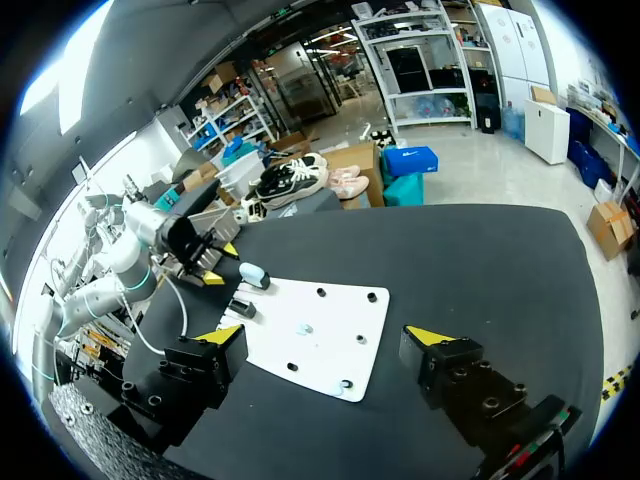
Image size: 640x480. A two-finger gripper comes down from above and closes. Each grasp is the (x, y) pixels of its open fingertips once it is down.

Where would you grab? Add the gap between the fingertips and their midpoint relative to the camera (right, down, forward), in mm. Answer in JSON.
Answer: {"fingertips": [[231, 313], [264, 308]], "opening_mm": 82, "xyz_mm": [-139, 108, 348]}

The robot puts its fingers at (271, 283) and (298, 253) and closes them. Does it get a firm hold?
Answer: No

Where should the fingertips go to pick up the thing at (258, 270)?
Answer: [[249, 290], [263, 266]]

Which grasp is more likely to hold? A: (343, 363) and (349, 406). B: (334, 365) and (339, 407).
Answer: A

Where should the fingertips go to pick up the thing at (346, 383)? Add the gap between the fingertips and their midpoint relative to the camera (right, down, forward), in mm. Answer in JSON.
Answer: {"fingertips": [[346, 397], [348, 372]], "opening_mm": 32, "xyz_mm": [27, 159, 214]}

